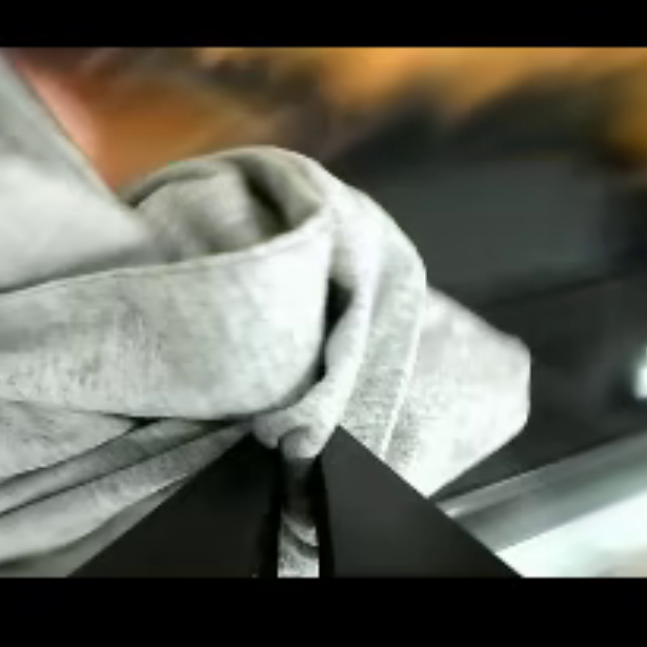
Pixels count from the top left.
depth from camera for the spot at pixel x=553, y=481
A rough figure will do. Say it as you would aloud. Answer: thirty-nine centimetres
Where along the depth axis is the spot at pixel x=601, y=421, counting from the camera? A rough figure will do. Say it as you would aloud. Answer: thirty-nine centimetres
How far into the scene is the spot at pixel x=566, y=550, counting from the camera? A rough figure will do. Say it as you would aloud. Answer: forty-one centimetres
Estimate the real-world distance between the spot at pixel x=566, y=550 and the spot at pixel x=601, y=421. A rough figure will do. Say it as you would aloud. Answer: seven centimetres
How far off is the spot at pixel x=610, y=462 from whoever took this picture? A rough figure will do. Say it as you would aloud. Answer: forty centimetres
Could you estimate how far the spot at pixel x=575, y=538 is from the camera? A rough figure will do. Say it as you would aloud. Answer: forty-one centimetres
